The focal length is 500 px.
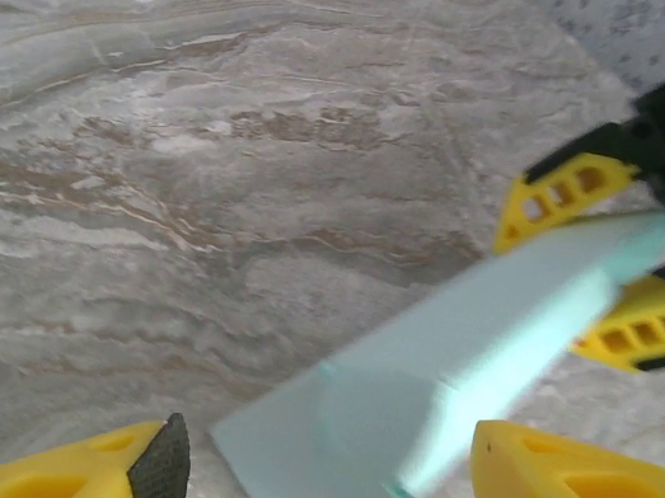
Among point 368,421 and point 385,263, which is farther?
point 385,263

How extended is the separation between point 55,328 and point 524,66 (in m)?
0.500

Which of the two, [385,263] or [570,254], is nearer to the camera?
[570,254]

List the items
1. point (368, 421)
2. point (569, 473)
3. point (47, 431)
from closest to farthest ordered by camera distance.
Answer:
point (569, 473) → point (368, 421) → point (47, 431)

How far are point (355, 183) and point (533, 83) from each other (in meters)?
0.282

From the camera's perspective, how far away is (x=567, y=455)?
0.074 meters

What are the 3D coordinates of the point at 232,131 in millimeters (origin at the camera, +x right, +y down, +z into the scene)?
(-67, -78, 331)

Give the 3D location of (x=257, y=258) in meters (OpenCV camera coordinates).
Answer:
(-0.043, 0.005, 0.281)

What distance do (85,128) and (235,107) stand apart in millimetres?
99

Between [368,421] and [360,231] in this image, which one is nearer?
[368,421]

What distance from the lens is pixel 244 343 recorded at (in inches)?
9.86

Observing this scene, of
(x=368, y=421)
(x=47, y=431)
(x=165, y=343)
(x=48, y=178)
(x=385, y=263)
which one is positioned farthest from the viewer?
(x=385, y=263)

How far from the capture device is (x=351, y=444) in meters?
0.123

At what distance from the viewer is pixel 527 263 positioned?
0.174 meters

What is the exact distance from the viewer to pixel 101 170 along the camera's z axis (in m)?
0.278

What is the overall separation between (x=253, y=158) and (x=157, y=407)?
169 millimetres

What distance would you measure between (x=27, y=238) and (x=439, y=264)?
0.777ft

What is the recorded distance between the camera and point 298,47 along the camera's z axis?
1.340 feet

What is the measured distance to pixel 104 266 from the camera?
248 mm

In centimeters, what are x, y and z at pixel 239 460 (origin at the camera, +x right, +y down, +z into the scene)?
(-3.8, 8.6, 20.0)

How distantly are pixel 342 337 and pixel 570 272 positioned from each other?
0.444ft

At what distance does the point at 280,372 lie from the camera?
0.815 ft

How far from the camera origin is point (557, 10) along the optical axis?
2.173ft
